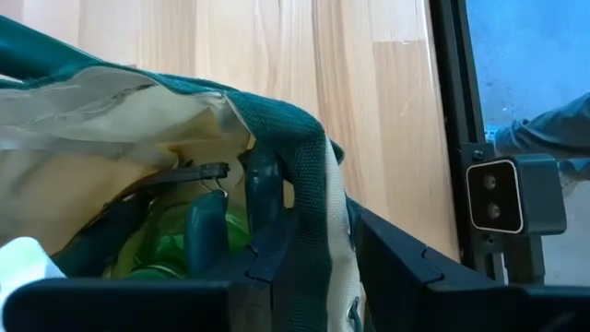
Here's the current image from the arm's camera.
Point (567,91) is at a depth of 104.8 centimeters.
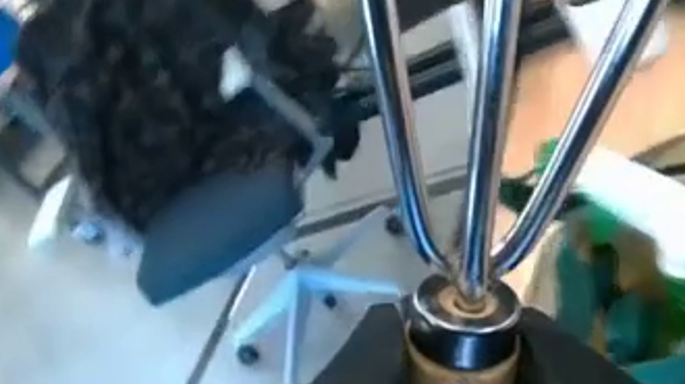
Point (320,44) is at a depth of 82.3 centimeters.
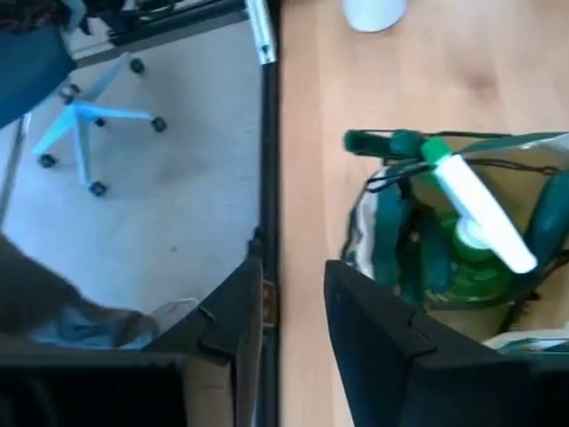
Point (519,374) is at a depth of 3.9 centimeters.
